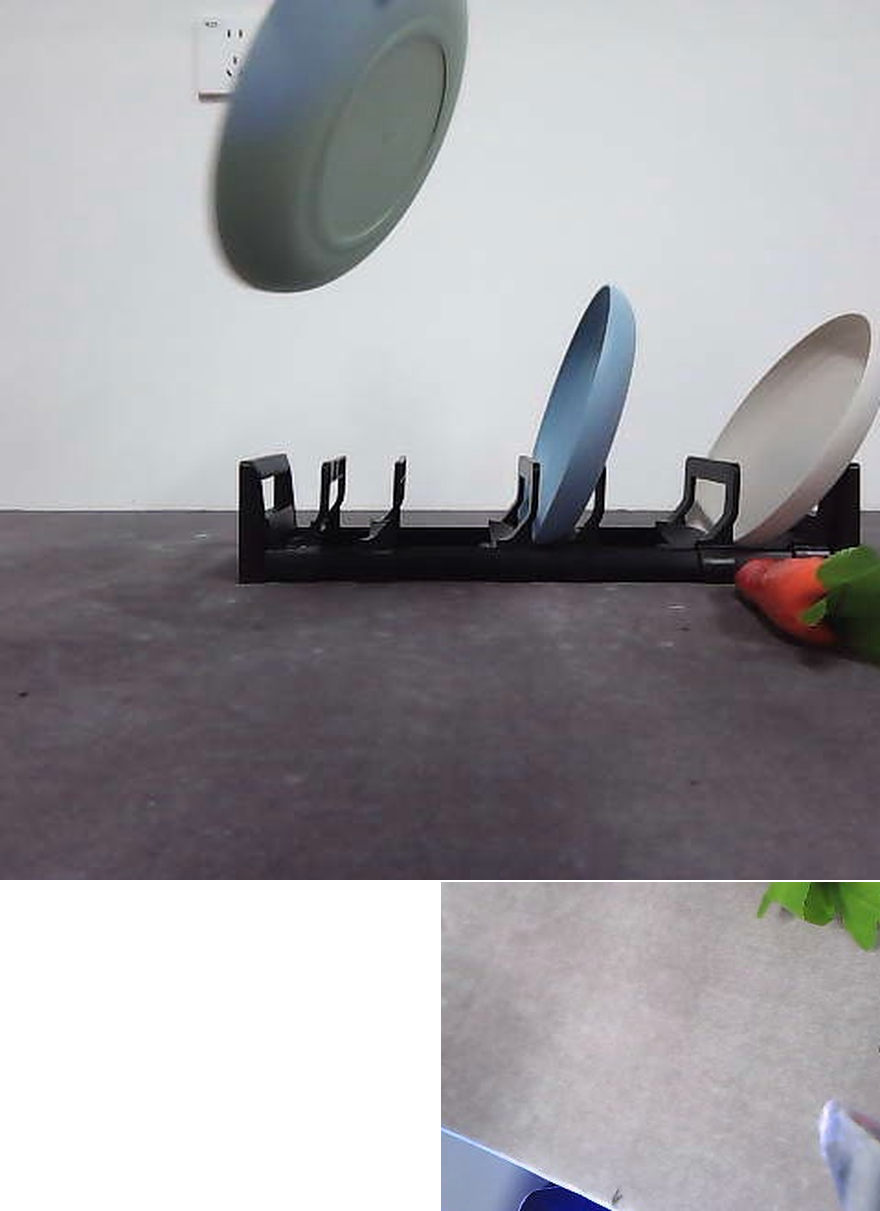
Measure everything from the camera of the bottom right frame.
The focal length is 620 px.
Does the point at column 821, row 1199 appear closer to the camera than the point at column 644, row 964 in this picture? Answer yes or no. Yes.
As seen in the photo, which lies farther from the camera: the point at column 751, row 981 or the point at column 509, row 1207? The point at column 509, row 1207.
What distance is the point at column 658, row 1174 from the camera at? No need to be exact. About 35 centimetres.
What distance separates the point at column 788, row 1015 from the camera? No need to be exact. About 35 centimetres.
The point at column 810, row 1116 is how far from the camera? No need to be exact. About 33 centimetres.
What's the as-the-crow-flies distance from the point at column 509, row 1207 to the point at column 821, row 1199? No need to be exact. About 97 centimetres.
